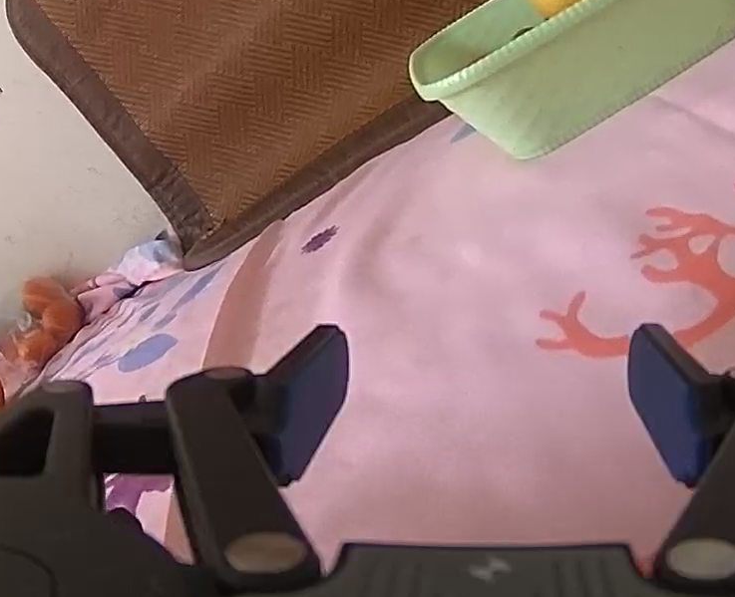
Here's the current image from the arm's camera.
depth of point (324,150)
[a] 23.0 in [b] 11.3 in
a
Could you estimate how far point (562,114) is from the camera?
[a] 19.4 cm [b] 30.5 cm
b
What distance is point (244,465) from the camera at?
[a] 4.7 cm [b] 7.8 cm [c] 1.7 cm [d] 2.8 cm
b
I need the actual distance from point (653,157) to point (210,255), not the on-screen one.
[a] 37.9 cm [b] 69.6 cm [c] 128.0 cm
a
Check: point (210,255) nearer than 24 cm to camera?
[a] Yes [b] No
b
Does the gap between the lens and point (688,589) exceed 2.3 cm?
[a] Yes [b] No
a
